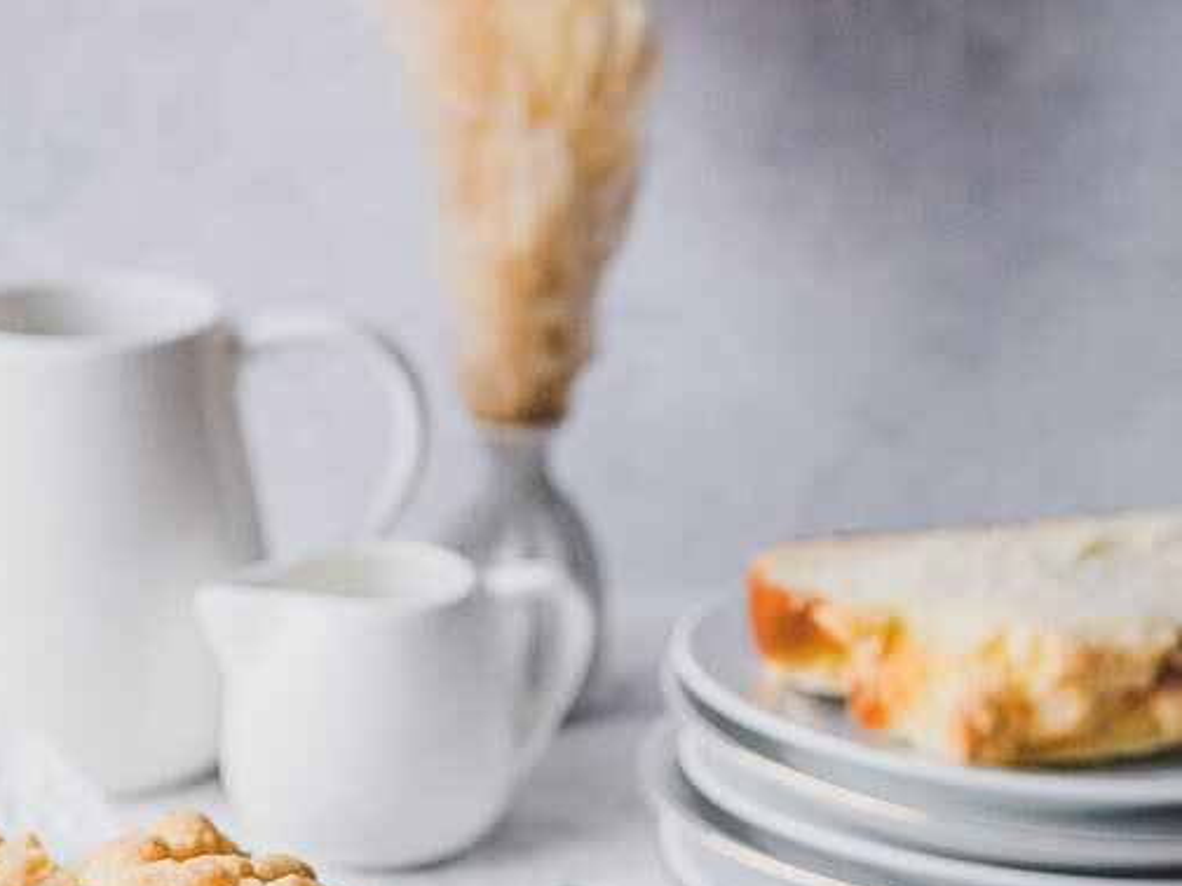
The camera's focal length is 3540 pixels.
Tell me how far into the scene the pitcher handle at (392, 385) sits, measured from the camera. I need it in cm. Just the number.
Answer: 91.0
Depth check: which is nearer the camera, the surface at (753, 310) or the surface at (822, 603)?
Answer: surface at (822, 603)
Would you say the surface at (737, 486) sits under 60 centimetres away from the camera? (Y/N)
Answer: N
